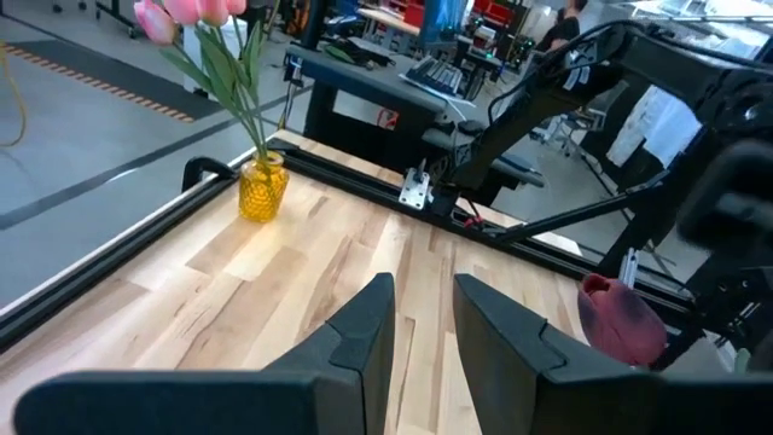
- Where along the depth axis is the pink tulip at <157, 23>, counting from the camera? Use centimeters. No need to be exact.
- 43 centimeters
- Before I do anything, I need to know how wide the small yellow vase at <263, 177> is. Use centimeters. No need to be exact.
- 7 centimeters
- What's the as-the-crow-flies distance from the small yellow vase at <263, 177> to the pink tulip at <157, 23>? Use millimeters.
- 234 millimeters
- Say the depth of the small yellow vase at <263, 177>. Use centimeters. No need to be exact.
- 59 centimeters
